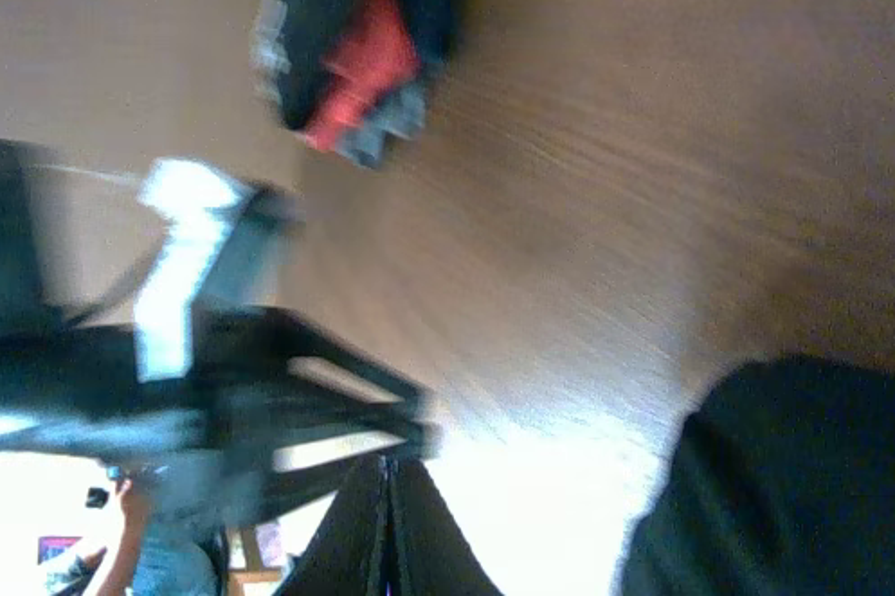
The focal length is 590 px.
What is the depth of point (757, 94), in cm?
21.4
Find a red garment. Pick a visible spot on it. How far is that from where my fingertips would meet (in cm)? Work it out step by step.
Where the fingertips would meet: at (386, 484), depth ≈ 9.5 cm
Red garment: at (375, 63), depth ≈ 44.9 cm
Ahead = object depth - fingertip depth = 44.9 - 9.5 = 35.4 cm
Right of the fingertips ≈ -0.9 cm
Down from the fingertips ≈ -19.4 cm
Straight-line distance = √(ahead² + right² + down²) = √(35.4² + (-0.9)² + (-19.4)²) = 40.4 cm
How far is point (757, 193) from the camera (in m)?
0.21
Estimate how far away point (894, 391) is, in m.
0.15
